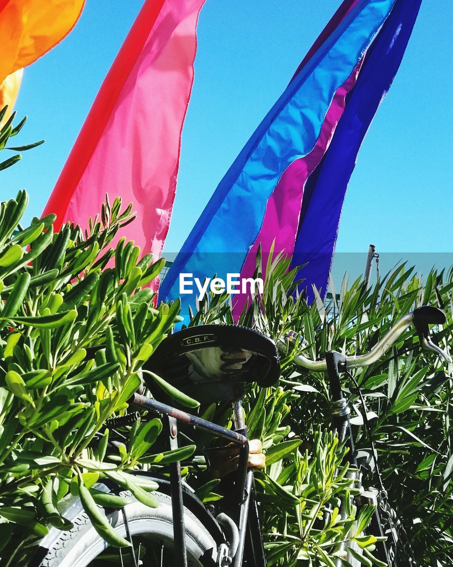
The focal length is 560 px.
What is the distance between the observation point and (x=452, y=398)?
6.87 feet

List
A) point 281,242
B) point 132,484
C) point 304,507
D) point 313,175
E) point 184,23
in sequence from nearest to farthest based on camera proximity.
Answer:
1. point 132,484
2. point 304,507
3. point 184,23
4. point 281,242
5. point 313,175

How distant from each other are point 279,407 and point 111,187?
9.75ft

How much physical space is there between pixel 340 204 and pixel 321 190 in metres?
0.29

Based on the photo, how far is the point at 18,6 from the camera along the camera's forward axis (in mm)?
2867

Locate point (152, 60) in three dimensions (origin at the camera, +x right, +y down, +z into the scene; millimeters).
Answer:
(-578, -1745, 4359)

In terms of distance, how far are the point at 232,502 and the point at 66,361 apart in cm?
73

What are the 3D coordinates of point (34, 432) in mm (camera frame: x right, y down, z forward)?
(-197, 153, 570)

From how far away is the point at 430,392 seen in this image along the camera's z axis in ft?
6.63

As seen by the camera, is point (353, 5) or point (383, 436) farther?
point (353, 5)

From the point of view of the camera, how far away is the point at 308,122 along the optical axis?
5.16 m

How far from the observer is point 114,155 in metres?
4.14

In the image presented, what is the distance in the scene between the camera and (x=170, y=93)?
14.5ft

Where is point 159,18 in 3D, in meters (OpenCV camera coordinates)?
(-0.53, -2.09, 4.39)

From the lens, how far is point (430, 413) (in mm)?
2143

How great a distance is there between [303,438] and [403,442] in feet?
1.31

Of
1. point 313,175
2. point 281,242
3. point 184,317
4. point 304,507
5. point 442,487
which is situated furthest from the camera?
point 313,175

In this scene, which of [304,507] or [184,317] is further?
[184,317]

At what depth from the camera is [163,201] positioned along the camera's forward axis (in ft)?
14.0

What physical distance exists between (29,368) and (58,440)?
0.26 ft

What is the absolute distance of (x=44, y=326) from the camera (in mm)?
533

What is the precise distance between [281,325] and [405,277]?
43.5 inches
